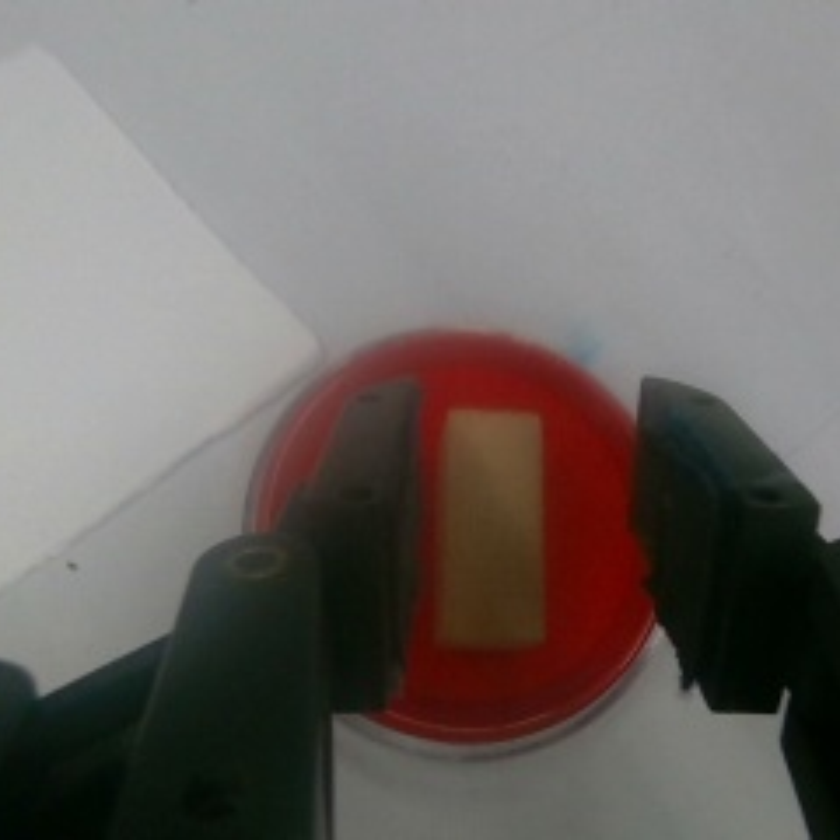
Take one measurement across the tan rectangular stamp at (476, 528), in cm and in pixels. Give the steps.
Physical span ≈ 1.9 cm
Edges: (439, 528), (544, 528)
Span in the image = 544 − 439 = 105 px
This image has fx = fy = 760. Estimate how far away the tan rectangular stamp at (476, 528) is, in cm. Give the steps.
Depth = focal length × physical span / span in the image = 760 × 1.9 / 105 = 13.8 cm
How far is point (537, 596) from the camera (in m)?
0.13
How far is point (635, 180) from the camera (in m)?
0.19
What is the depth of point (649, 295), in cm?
17.7
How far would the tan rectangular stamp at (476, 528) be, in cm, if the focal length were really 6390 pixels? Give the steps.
Depth = focal length × physical span / span in the image = 6390 × 1.9 / 105 = 115.6 cm
